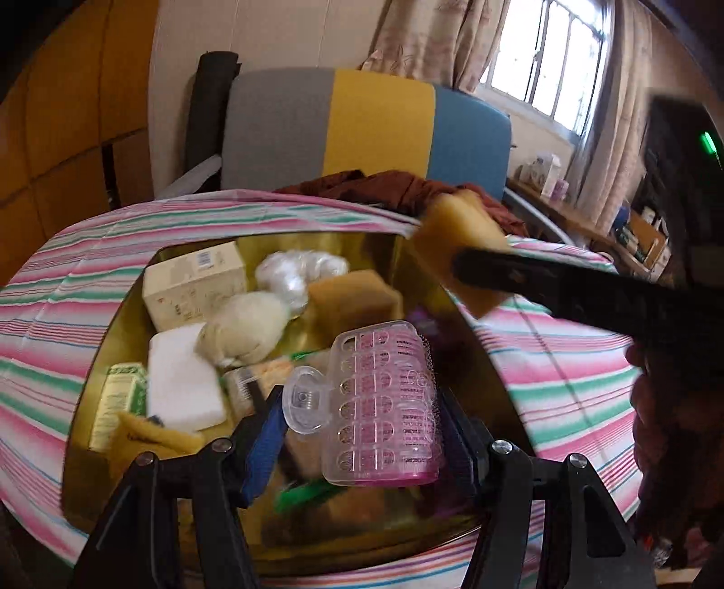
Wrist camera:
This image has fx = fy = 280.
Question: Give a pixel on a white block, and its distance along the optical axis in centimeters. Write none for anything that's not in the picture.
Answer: (181, 381), 16.5 cm

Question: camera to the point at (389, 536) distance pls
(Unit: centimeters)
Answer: 12.7 cm

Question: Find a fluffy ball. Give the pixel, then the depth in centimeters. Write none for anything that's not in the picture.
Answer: (245, 326), 17.7 cm

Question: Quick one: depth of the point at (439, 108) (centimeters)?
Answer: 79.4 cm

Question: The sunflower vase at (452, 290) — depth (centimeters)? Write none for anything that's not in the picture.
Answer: none

